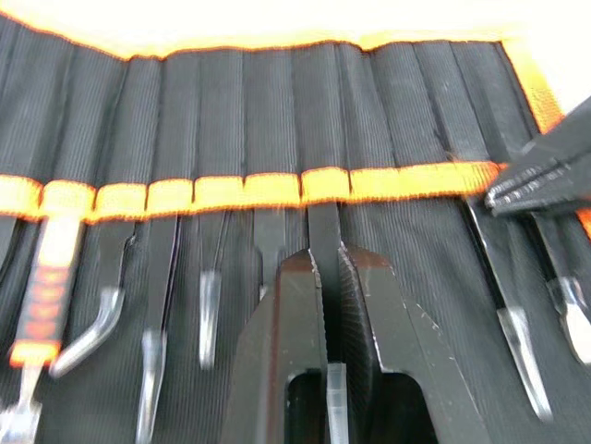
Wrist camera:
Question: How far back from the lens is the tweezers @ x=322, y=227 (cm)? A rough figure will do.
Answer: 11cm

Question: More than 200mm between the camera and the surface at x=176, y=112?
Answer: Nope

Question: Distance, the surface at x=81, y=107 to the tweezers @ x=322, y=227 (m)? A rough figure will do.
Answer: 0.10m

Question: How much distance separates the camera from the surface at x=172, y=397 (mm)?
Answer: 95mm

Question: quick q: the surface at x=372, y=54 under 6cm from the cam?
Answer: Nope

